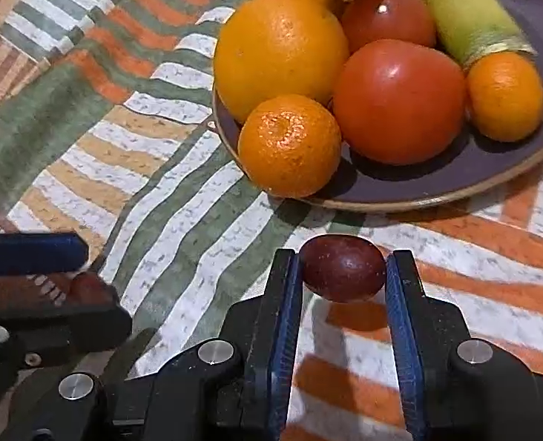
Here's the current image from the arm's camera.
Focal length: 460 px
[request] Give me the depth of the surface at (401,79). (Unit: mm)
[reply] roughly 148 millimeters
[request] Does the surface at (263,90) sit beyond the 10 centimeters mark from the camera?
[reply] yes
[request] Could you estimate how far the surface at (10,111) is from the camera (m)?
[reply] roughly 0.274 meters
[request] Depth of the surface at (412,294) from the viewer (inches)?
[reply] roughly 3.9 inches
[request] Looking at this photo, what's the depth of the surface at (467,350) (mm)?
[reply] roughly 78 millimeters
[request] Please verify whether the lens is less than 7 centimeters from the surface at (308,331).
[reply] no
